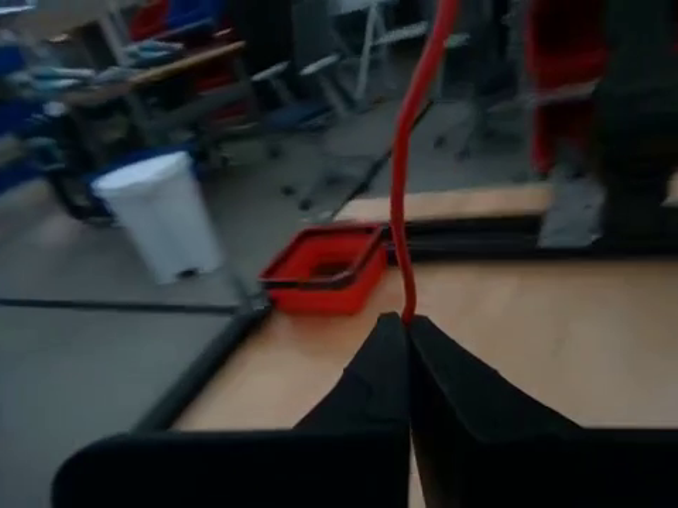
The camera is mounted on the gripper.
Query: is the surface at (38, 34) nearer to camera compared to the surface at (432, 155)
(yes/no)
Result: no
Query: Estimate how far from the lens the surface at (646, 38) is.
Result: 0.34 meters
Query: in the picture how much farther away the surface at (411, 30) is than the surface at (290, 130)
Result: 1.42 meters
